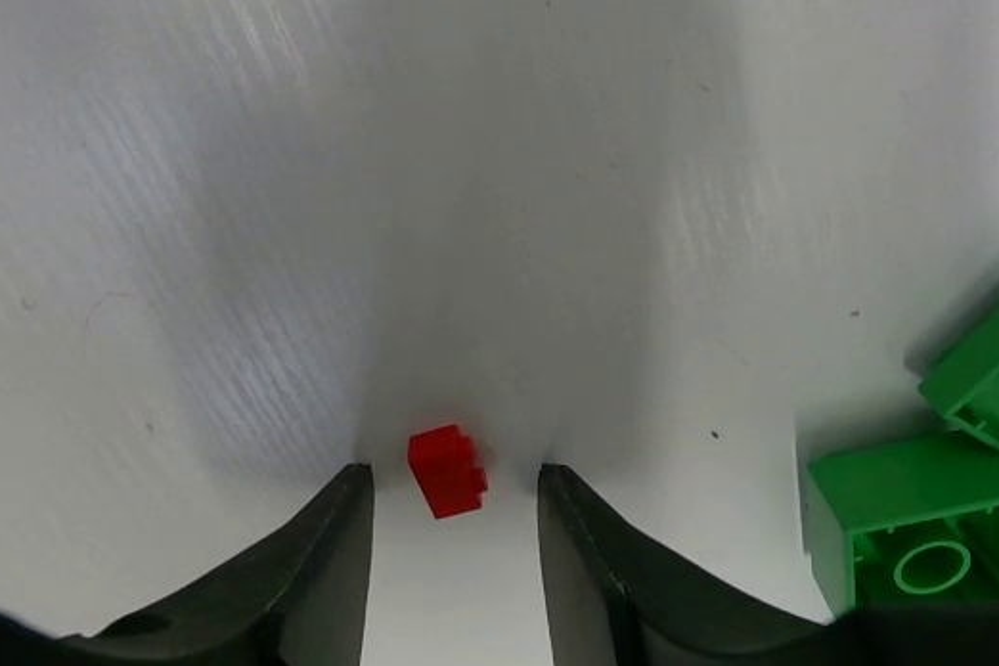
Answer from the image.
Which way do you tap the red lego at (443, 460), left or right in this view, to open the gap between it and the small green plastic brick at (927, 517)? left
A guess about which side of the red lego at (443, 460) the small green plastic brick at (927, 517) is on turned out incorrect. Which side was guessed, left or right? left
